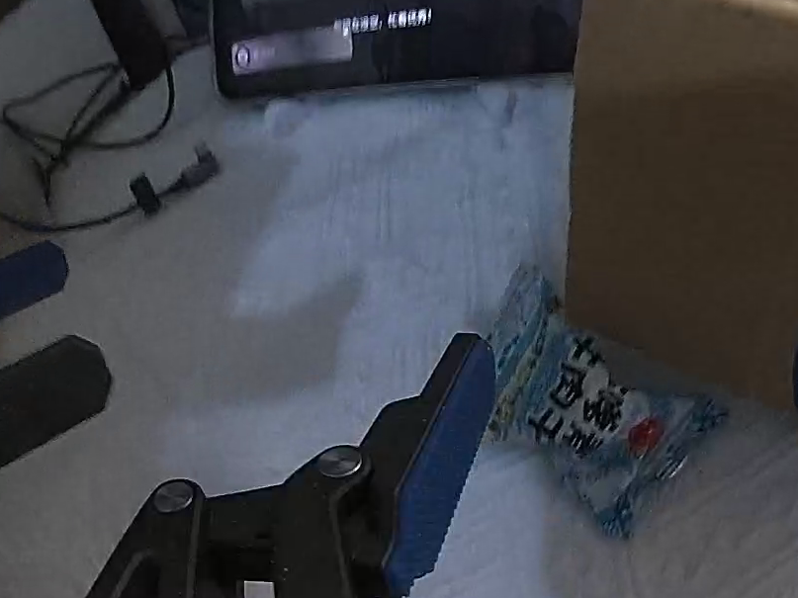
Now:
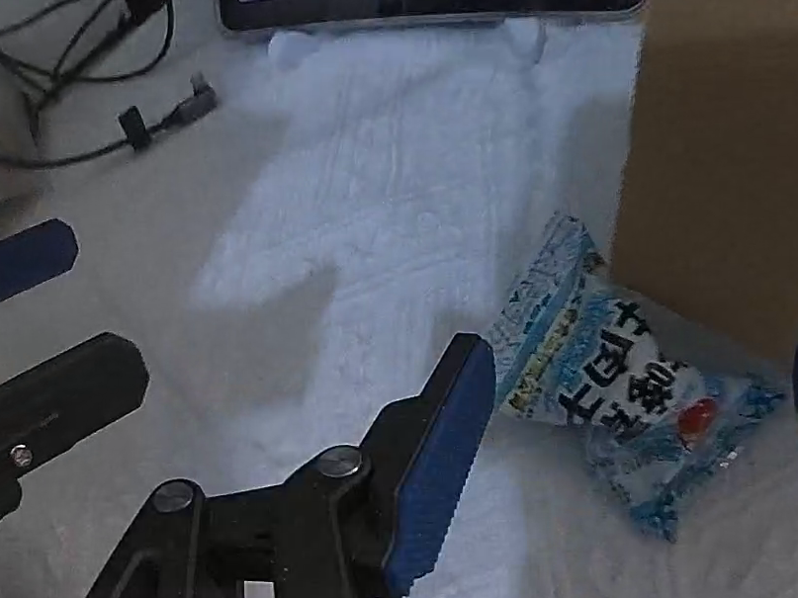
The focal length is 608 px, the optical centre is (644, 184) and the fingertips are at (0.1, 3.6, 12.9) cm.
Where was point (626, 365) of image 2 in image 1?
[582, 391]
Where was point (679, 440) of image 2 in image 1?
[631, 453]
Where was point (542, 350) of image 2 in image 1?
[514, 381]
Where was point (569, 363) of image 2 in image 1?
[536, 391]
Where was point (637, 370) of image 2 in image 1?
[591, 394]
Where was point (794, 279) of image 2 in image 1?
[717, 312]
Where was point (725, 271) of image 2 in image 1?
[660, 308]
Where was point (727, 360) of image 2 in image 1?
[667, 383]
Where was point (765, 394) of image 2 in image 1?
[711, 412]
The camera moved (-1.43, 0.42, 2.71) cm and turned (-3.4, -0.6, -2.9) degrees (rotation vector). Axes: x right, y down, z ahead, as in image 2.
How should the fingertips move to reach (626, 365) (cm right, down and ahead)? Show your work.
In image 1: (582, 391)
Lens distortion: small
Corrected for the turn = (582, 391) rotated by (3.4, 0.6, 2.9) degrees = (580, 348)
Parallax in x = 580 - 626 = -46 px
Pixels from centre = 580 - 644 = -64 px
Depth = (focal length * move right - pixels from centre * move ahead) / parallax = (608 * (-1.43) - (-64) * 2.71) / (-46) = (-869.44 - (-173.44)) / (-46) = -696 / (-46) = 15.1 cm
Right of the camera = (x - centre x) * depth / focal length = (626 - 644) * 15.1 / 608 = -0.4 cm
Down from the camera = (y - centre y) * depth / focal length = (365 - 184) * 15.1 / 608 = 4.5 cm
Offset = (right, down, depth) - fingertips = (-0.4, 4.5, 15.1) - (0.1, 3.6, 12.9) = (-0.5, 0.9, 2.2) cm
Between the fingers? no
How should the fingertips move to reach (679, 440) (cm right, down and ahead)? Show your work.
In image 1: (631, 453)
Lens distortion: too large to triangulate
Depth by eye ≈ 14.3 cm
Right of the camera ≈ 0.9 cm
Down from the camera ≈ 6.4 cm
Offset = (right, down, depth) - fingertips = (0.9, 6.4, 14.3) - (0.1, 3.6, 12.9) = (0.8, 2.8, 1.4) cm
Between the fingers? no
